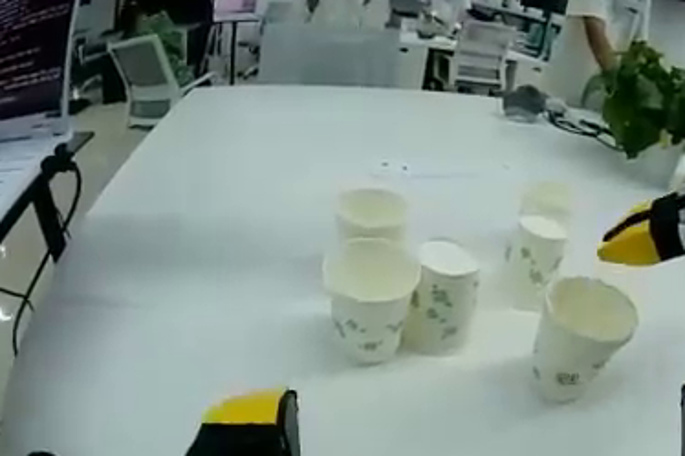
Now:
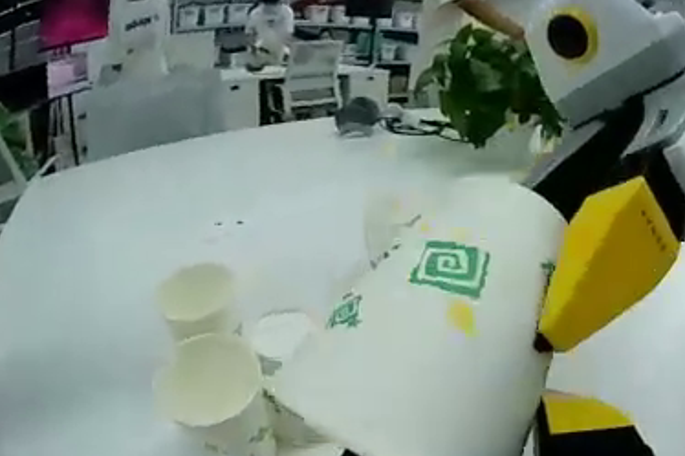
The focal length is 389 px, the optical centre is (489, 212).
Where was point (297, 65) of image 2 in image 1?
[467, 41]
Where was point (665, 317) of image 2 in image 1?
out of view
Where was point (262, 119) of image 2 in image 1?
[424, 84]
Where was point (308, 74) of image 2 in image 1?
[477, 52]
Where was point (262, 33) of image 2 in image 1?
[437, 5]
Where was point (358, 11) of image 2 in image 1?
[533, 2]
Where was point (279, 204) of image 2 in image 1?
[443, 162]
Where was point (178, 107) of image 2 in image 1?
[354, 55]
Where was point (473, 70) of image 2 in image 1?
[638, 86]
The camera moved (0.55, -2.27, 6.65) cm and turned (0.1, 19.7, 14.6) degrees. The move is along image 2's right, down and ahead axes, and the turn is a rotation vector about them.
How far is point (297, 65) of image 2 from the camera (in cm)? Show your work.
In image 1: (467, 41)
Lens distortion: too large to triangulate
Estimated depth ≈ 249.1 cm
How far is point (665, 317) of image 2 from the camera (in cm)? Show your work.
In image 1: out of view, so can't triangulate
Estimated depth ≈ 42.5 cm
